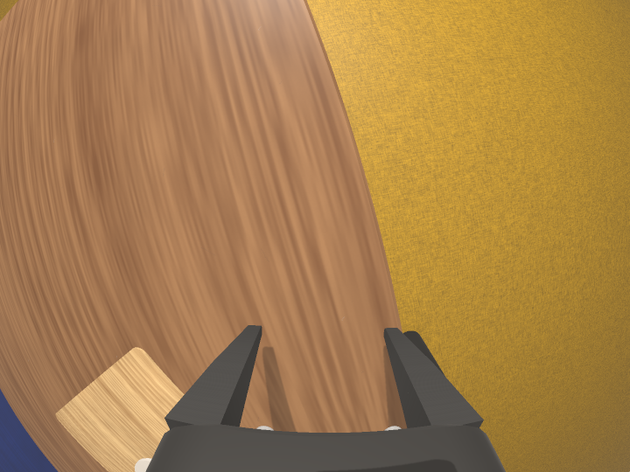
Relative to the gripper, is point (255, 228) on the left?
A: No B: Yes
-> B
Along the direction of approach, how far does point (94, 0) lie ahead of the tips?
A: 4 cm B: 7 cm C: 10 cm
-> A
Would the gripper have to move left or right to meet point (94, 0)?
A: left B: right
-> A
